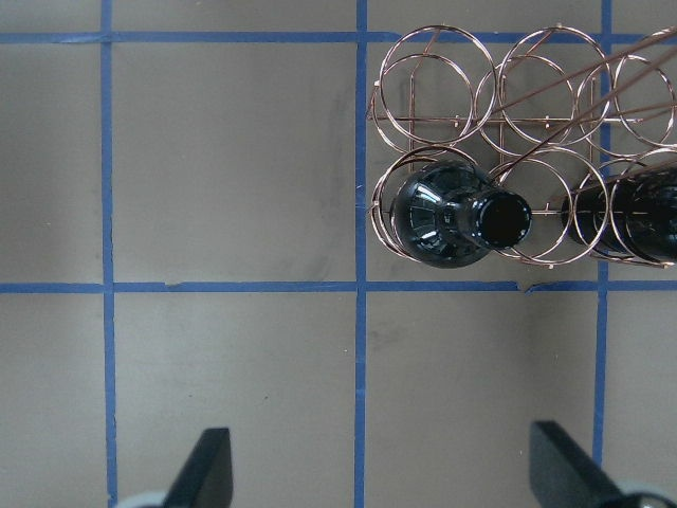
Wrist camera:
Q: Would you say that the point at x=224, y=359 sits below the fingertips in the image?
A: No.
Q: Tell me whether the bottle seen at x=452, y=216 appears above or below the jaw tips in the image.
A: The bottle seen at x=452, y=216 appears above the jaw tips in the image.
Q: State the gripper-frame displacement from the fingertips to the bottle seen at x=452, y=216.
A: The fingertips need to go 5.1 cm right, 6.9 cm up and 12.3 cm forward.
